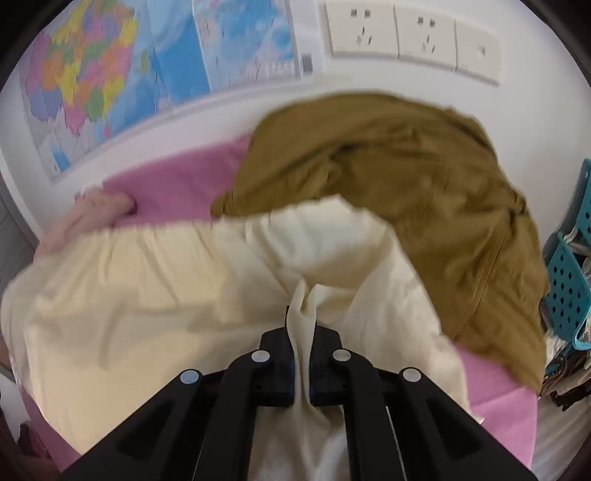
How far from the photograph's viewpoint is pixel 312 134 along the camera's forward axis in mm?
188

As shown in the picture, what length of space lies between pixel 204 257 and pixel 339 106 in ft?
0.620

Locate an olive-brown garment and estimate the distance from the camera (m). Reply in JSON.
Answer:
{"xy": [406, 184], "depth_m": 0.175}

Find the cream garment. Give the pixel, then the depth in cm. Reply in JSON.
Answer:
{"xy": [166, 281], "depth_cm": 15.3}

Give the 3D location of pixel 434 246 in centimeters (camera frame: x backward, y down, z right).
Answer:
(-16.3, -0.6, 11.5)

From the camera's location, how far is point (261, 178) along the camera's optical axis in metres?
0.207

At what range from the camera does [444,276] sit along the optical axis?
0.528 feet

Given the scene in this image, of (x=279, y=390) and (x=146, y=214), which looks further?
(x=146, y=214)

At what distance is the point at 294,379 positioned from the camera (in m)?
0.072

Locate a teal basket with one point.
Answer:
[569,281]

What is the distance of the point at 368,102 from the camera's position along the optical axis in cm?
18.3

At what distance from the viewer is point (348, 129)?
7.26 inches

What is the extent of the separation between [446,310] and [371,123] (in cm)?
18.1

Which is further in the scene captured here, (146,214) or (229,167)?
(146,214)

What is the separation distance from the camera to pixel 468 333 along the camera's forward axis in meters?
0.139

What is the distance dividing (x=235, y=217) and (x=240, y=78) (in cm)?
19.9

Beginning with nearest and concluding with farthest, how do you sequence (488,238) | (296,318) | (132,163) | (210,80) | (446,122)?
(296,318)
(488,238)
(446,122)
(210,80)
(132,163)

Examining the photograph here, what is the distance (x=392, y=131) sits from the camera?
0.615 ft

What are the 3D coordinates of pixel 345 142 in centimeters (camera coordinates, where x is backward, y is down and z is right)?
(-19.3, -10.5, 4.7)

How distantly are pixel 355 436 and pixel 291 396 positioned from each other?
0.094ft
